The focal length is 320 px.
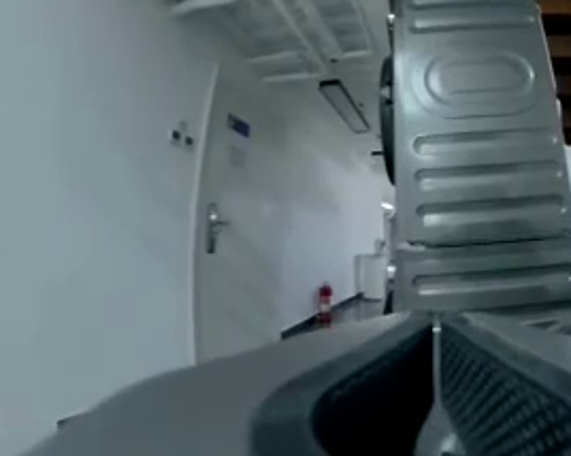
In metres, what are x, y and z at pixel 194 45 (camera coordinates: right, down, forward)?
(-0.662, -1.115, 2.017)

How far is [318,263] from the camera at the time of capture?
365.8cm

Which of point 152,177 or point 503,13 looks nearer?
point 503,13

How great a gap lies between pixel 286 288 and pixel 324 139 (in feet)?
5.696

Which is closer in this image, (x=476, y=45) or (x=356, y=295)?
(x=476, y=45)

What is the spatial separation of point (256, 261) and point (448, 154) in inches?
86.29

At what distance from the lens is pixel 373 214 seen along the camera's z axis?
11.966ft

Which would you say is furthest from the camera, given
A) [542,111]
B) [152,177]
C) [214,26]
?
[214,26]

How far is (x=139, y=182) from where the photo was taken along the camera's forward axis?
1.818 meters

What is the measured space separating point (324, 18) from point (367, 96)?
989 millimetres

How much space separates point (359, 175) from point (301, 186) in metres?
0.807

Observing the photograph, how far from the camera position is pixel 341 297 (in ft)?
13.142

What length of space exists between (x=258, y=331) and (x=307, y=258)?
0.976m

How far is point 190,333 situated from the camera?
2123mm

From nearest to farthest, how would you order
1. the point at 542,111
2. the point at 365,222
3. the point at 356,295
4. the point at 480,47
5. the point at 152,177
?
the point at 542,111, the point at 480,47, the point at 152,177, the point at 365,222, the point at 356,295

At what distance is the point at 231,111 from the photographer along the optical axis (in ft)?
7.913

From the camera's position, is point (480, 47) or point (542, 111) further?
point (480, 47)

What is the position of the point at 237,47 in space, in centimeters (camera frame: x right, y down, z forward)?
(-45.3, -132.8, 237.6)

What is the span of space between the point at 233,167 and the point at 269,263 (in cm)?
88.6

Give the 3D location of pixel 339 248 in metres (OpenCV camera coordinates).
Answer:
(0.649, 0.258, 4.071)

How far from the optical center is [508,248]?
2.110 feet

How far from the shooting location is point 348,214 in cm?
426.1

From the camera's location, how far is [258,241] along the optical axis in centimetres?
278.6
